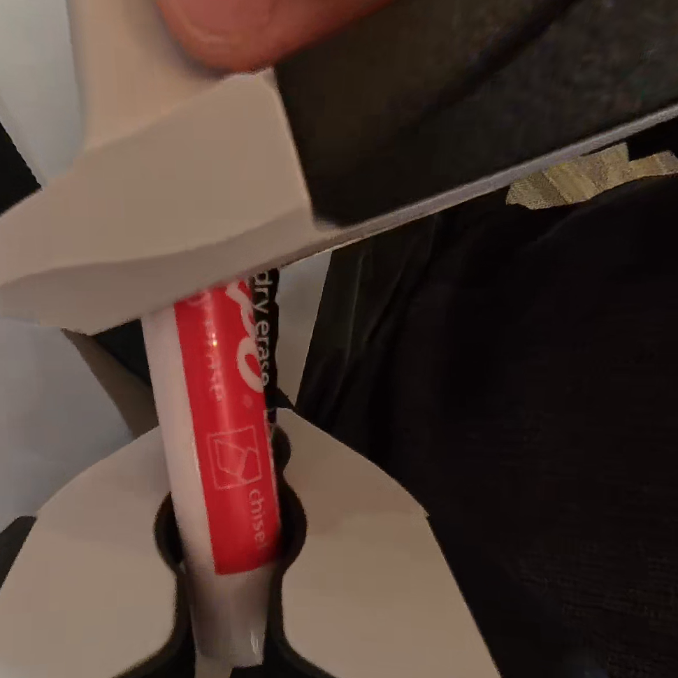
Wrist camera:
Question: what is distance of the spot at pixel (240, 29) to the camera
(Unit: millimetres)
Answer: 57 mm or so.

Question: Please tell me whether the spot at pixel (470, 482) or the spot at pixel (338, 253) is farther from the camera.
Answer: Looks like the spot at pixel (338, 253).

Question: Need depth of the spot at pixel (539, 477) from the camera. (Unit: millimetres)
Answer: 270 mm or so.

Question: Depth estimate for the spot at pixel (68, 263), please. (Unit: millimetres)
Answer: Estimated at 63 mm.

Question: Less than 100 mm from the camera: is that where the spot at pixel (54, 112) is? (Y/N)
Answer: N

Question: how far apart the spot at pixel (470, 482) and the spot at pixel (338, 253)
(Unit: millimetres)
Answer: 155 mm

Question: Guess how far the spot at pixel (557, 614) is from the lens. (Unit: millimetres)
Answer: Looks like 248 mm.

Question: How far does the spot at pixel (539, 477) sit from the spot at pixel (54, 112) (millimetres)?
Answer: Roughly 240 mm in a straight line.

